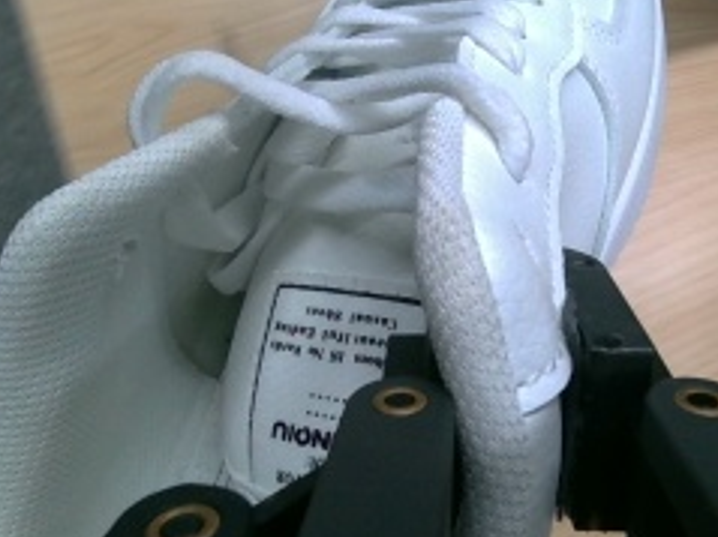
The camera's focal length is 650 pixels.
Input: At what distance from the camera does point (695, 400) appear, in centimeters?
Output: 7.1 cm.
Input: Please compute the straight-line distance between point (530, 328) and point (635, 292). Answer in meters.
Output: 0.196 m.
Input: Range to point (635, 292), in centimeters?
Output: 25.4 cm.
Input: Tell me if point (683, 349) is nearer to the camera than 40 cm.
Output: Yes.
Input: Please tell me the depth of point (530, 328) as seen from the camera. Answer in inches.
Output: 3.2 in.
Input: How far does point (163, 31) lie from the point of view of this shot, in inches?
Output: 11.5 in.
